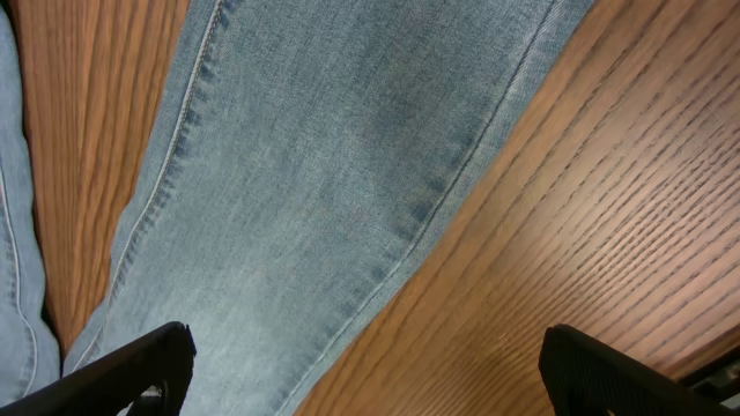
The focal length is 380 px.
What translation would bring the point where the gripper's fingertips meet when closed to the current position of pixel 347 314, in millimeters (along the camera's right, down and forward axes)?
(-12, 34, 143)

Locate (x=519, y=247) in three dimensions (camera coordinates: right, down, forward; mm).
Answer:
(77, 21, 188)

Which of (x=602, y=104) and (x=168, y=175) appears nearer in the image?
(x=602, y=104)

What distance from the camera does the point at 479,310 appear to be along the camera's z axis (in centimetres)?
21.1

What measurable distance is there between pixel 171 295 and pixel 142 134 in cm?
12.3

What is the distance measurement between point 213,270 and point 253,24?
6.26 inches

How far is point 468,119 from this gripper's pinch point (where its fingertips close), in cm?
11.3

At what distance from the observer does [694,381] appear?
0.632 ft

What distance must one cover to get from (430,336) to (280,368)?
123 millimetres

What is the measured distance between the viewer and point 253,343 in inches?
10.83

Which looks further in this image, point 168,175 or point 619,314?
point 168,175

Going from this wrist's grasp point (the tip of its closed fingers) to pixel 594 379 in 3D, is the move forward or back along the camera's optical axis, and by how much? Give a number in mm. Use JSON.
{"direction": "back", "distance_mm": 21}

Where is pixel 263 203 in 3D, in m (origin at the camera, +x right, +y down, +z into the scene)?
(-0.060, -0.001, 0.216)

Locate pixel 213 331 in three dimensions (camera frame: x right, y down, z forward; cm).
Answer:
(-11.5, 9.4, 28.1)

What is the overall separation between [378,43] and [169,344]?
13.8 centimetres

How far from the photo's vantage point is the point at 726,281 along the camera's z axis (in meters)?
0.169

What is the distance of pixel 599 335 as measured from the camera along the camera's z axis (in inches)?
7.80

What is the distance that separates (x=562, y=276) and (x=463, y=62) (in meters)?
0.117

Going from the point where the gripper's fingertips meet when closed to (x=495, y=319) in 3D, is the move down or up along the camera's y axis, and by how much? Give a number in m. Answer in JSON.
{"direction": "down", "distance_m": 0.029}

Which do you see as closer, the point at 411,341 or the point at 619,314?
the point at 619,314

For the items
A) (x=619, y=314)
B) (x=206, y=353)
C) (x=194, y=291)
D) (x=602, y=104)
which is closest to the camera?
(x=602, y=104)

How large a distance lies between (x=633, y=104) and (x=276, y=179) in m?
0.168

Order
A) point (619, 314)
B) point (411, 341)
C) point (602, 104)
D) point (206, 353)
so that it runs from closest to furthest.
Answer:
1. point (602, 104)
2. point (619, 314)
3. point (411, 341)
4. point (206, 353)

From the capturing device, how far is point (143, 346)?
3.00 inches

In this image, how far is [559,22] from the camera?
0.142m

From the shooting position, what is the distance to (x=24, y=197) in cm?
26.9

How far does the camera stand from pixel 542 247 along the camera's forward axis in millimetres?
185
